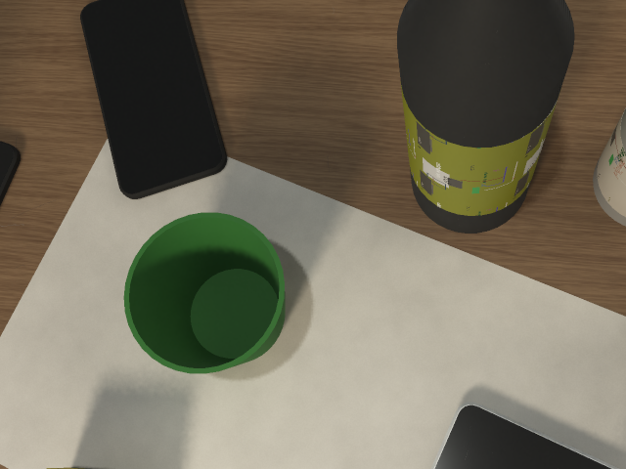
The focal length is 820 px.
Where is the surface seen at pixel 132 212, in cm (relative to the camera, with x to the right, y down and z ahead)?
(-12.2, -1.5, 55.6)

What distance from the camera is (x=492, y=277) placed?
50.8 cm

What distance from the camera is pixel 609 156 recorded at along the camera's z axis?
0.463m

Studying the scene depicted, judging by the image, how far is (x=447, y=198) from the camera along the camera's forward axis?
1.509 feet

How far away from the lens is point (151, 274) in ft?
1.574

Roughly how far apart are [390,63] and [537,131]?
0.197 metres

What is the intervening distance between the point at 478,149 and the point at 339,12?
0.777ft

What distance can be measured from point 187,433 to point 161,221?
0.141 metres

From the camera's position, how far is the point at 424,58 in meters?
0.335

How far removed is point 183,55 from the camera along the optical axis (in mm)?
573

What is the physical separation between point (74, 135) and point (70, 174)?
0.095 feet

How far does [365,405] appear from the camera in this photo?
0.499 meters

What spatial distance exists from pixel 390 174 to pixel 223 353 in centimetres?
15.8

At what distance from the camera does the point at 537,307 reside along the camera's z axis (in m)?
0.499

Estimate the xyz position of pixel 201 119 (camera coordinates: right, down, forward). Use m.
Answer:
(-0.075, -0.078, 0.558)

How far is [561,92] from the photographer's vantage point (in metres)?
0.534

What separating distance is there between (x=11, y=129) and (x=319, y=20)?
0.232 metres

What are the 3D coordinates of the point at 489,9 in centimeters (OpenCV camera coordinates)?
(6.5, -8.3, 29.9)
